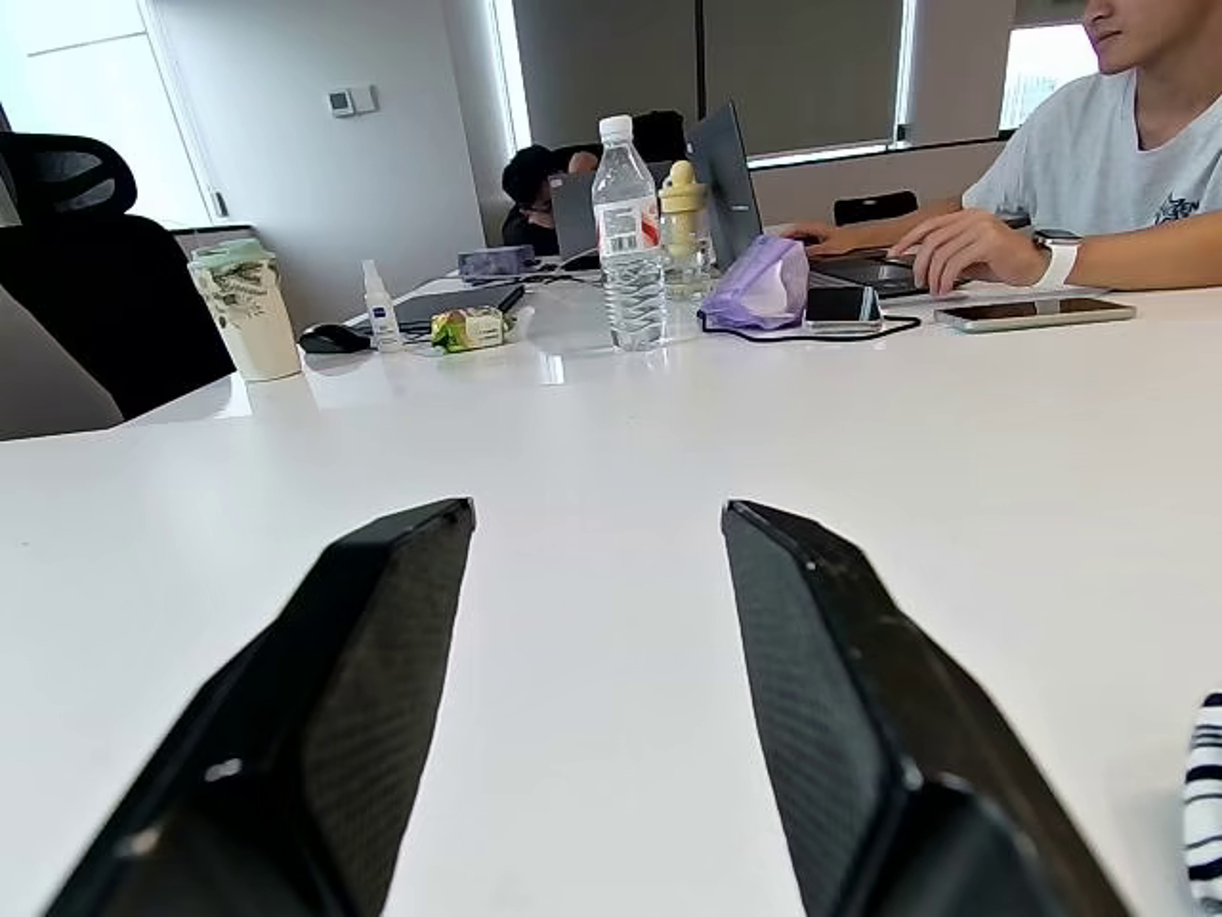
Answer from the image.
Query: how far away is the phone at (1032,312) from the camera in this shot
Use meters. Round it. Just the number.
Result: 0.59
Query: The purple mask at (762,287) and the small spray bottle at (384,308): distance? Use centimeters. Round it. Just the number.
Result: 48
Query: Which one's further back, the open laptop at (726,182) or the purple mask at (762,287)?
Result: open laptop
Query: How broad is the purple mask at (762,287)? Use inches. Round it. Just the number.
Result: 4
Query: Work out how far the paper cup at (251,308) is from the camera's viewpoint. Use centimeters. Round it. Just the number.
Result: 66
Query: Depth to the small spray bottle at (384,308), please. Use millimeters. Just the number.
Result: 764
